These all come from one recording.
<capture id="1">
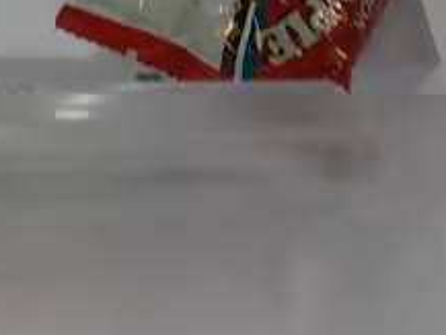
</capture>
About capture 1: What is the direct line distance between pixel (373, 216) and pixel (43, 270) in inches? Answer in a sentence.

Going straight from pixel (373, 216) to pixel (43, 270) covers 7.1 inches.

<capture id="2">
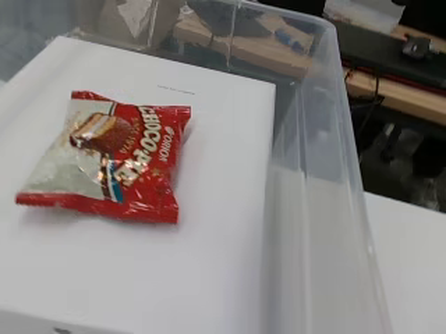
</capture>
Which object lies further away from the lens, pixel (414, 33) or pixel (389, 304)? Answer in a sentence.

Of pixel (414, 33) and pixel (389, 304), the one sitting further away is pixel (414, 33).

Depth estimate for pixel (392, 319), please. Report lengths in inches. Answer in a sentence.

Pixel (392, 319) is at a depth of 16.6 inches.

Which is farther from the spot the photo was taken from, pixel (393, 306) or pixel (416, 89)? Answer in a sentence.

In this photo, of pixel (393, 306) and pixel (416, 89), the more distant one is pixel (416, 89).

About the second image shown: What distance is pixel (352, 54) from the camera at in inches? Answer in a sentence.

The camera sees pixel (352, 54) at a depth of 41.7 inches.

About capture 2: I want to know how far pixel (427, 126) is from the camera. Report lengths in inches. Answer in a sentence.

Relative to the camera, pixel (427, 126) sits at a depth of 39.6 inches.

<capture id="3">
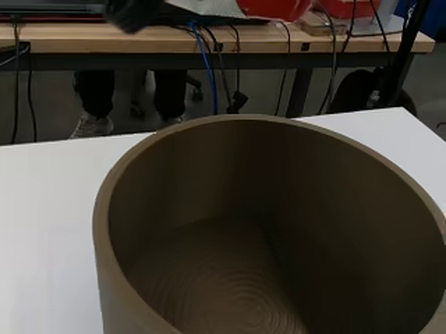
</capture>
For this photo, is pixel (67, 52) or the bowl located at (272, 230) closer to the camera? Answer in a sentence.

The nearer to the camera, of pixel (67, 52) and the bowl located at (272, 230), is the bowl located at (272, 230).

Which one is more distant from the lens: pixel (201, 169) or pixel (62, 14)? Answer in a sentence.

Given pixel (201, 169) and pixel (62, 14), the farther one from the lens is pixel (62, 14).

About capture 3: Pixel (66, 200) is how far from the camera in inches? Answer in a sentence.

The distance between the camera and pixel (66, 200) comes out to 15.6 inches.

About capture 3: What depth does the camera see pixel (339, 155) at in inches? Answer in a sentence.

From the lens, pixel (339, 155) is about 10.2 inches away.

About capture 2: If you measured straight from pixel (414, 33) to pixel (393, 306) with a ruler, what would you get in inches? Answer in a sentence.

Pixel (414, 33) and pixel (393, 306) sit about 48.8 inches from each other.

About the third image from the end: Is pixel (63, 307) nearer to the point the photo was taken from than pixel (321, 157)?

yes

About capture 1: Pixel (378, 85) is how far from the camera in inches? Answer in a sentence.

The distance between the camera and pixel (378, 85) comes out to 15.7 inches.

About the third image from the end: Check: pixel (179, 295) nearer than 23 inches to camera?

yes

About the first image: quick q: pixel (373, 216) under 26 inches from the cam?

yes

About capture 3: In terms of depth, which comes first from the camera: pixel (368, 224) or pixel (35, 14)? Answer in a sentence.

In the comparison between pixel (368, 224) and pixel (35, 14), the closer to the camera is pixel (368, 224).

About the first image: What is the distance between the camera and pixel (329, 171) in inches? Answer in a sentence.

The depth of pixel (329, 171) is 14.4 inches.

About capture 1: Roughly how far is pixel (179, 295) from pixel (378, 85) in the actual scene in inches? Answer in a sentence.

As the crow flies, pixel (179, 295) to pixel (378, 85) is 7.3 inches.

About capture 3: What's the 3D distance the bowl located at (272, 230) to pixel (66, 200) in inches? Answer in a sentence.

Taking depth into account, the bowl located at (272, 230) and pixel (66, 200) are 8.0 inches apart.

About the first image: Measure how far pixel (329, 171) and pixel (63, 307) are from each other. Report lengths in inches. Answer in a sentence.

A straight line from pixel (329, 171) to pixel (63, 307) would be 6.5 inches long.

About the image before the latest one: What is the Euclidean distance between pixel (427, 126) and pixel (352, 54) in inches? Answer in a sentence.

The distance of pixel (427, 126) from pixel (352, 54) is about 9.8 inches.

